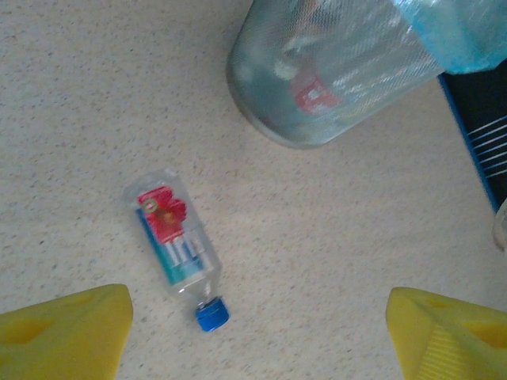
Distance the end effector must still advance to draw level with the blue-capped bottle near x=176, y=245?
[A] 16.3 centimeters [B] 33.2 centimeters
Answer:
[A] 16.3 centimeters
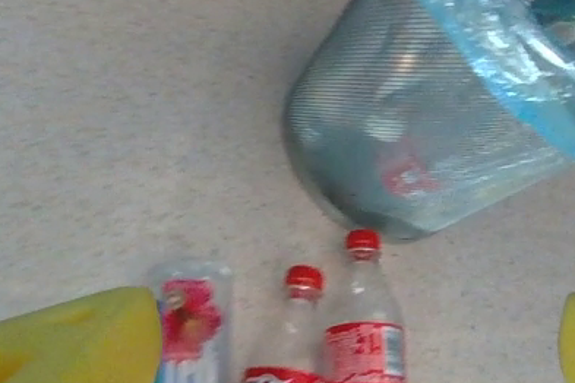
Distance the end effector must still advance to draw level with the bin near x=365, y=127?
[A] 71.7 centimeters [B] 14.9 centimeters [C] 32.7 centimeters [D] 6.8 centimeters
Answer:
[C] 32.7 centimeters
